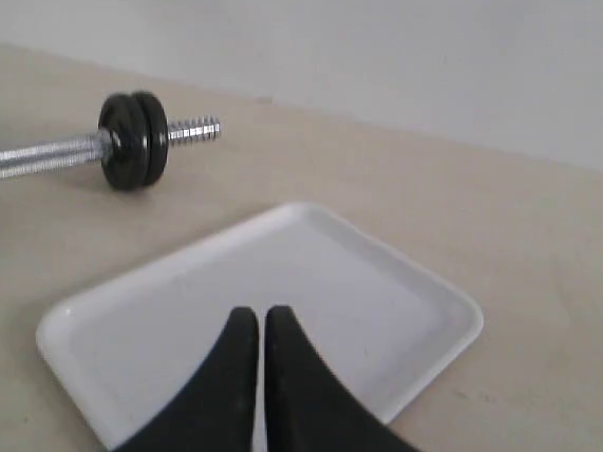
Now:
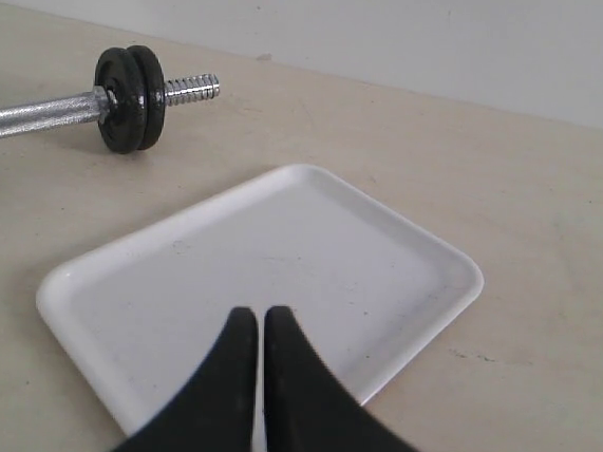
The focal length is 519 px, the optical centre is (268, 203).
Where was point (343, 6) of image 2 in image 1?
[340, 52]
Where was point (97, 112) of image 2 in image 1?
[101, 154]
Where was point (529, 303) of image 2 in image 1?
[529, 342]
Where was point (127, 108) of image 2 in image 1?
[130, 149]
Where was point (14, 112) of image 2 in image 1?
[20, 151]
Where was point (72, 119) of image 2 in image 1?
[76, 161]
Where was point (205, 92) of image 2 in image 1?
[206, 133]
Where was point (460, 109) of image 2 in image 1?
[456, 150]
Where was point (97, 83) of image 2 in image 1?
[101, 125]
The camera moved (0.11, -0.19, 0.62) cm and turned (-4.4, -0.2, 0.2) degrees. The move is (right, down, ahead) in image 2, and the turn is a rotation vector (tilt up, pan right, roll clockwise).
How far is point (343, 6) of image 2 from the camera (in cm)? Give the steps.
Same point in image 1: (340, 52)
Lens distortion: small
Corrected for the turn = (340, 52) rotated by (4.4, 0.2, -0.2) degrees = (343, 7)
Parallax in y = 7 - 6 = 1 px, too small to triangulate
Depth ≈ 61.7 cm
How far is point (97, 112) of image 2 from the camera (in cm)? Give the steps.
Same point in image 1: (101, 154)
Lens distortion: small
Corrected for the turn = (101, 154) rotated by (4.4, 0.2, -0.2) degrees = (101, 114)
Parallax in x = 101 - 97 = 4 px, too small to triangulate
Depth ≈ 44.9 cm
